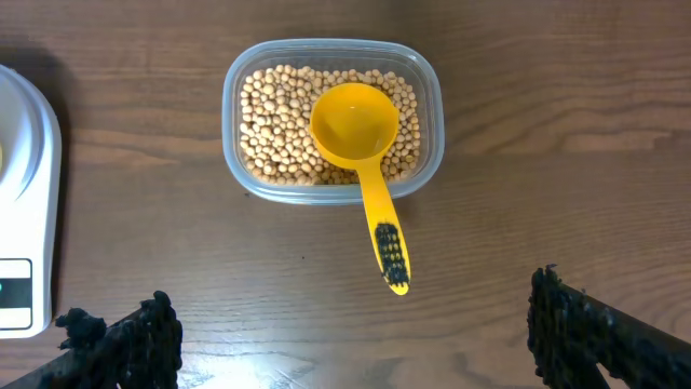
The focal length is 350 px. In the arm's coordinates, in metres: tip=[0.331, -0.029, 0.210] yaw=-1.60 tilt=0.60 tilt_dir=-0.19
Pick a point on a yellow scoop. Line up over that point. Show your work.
Yellow scoop: pixel (353, 128)
Going straight down, the gripper lands at: (316, 271)
Gap right in the picture ≈ 0.026 m
Gap up in the picture ≈ 0.112 m
Picture right, in the arm's axes = (cos(yaw), sin(yaw)) = (cos(-1.60), sin(-1.60)) = (-0.029, -1.000)
Picture up, in the arm's axes = (-sin(yaw), cos(yaw)) = (1.000, -0.029)
Move = gap right · picture right + gap up · picture up = 0.026 · (-0.029, -1.000) + 0.112 · (1.000, -0.029) = (0.111, -0.029) m
New position = tip + move = (0.331, -0.029) + (0.111, -0.029) = (0.442, -0.058) m
Distance to move = √(0.111² + (-0.029)²) = 0.115 m
Lined up to begin with (within 0.02 m)? 0.115 ≥ 0.02, so no
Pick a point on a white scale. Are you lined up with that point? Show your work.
White scale: pixel (29, 130)
Going straight down, the gripper lands at: (316, 271)
Gap right in the picture ≈ -0.222 m
Gap up in the picture ≈ 0.109 m
Picture right, in the arm's axes = (cos(yaw), sin(yaw)) = (cos(-1.60), sin(-1.60)) = (-0.029, -1.000)
Picture up, in the arm's axes = (-sin(yaw), cos(yaw)) = (1.000, -0.029)
Move = gap right · picture right + gap up · picture up = -0.222 · (-0.029, -1.000) + 0.109 · (1.000, -0.029) = (0.115, 0.219) m
New position = tip + move = (0.331, -0.029) + (0.115, 0.219) = (0.446, 0.190) m
Distance to move = √(0.115² + 0.219²) = 0.247 m
Lined up (within 0.02 m)? 0.247 ≥ 0.02, so no
